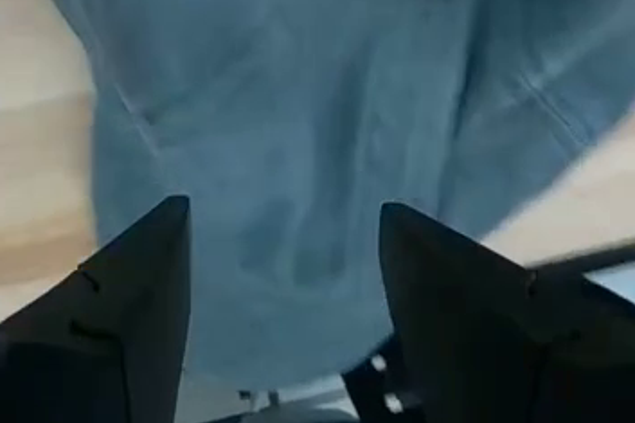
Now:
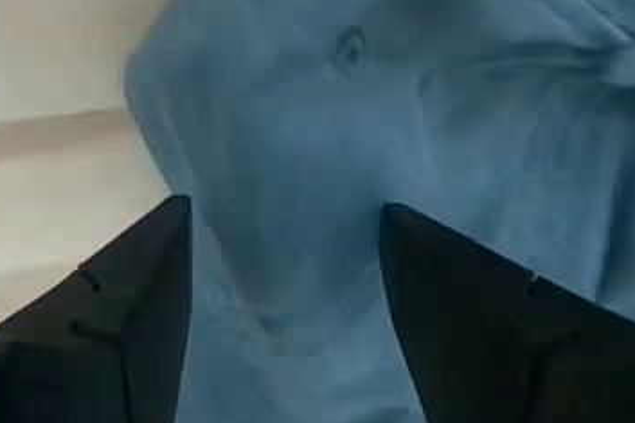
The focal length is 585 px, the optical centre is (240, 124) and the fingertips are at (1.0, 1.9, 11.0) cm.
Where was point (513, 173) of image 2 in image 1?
[386, 2]
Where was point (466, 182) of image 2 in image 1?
[341, 11]
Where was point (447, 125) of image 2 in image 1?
out of view
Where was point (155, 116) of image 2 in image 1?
out of view
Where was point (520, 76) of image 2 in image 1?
out of view
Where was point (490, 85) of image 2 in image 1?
out of view
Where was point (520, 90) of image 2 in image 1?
out of view
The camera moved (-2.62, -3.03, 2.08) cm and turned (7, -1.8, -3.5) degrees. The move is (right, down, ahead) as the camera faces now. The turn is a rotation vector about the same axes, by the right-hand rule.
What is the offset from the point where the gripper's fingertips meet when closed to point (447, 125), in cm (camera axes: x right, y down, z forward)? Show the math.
In image 1: out of view, so can't triangulate
Estimated depth ≈ 13.6 cm
Right of the camera = (x − centre x) × depth ÷ focal length = (447 − 240) × 13.6 ÷ 585 = 4.8 cm
Down from the camera = (y − centre y) × depth ÷ focal length = (125 − 124) × 13.6 ÷ 585 = 0.0 cm
Offset = (right, down, depth) − fingertips = (4.8, 0.0, 13.6) − (1.0, 1.9, 11.0) = (3.8, -1.9, 2.6) cm
Between the fingers? no
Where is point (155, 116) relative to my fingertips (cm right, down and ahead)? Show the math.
In image 1: out of view, so can't triangulate
Estimated depth ≈ 12.4 cm
Right of the camera = (x − centre x) × depth ÷ focal length = (155 − 240) × 12.4 ÷ 585 = -1.8 cm
Down from the camera = (y − centre y) × depth ÷ focal length = (116 − 124) × 12.4 ÷ 585 = -0.2 cm
Offset = (right, down, depth) − fingertips = (-1.8, -0.2, 12.4) − (1.0, 1.9, 11.0) = (-2.8, -2.1, 1.4) cm
Between the fingers? no
